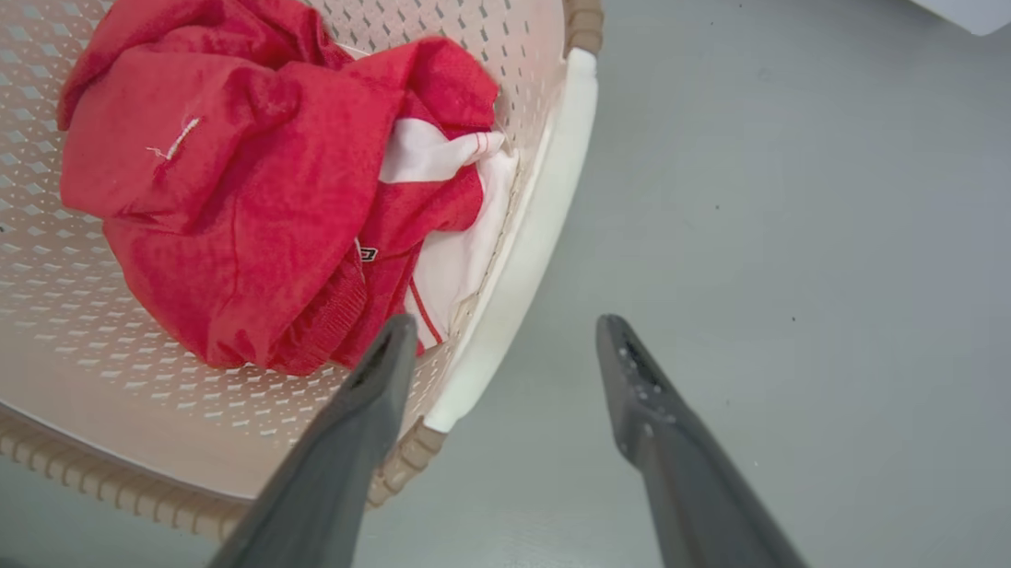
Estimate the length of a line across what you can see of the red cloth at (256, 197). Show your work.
Actual span ≈ 21.3 cm
Edges: (211, 364), (309, 8)
Apparent span = √((309 - 211)² + (364 - 8)²) = 369 px
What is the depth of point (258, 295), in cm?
23.7
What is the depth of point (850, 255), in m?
0.284
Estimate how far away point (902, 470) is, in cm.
27.4
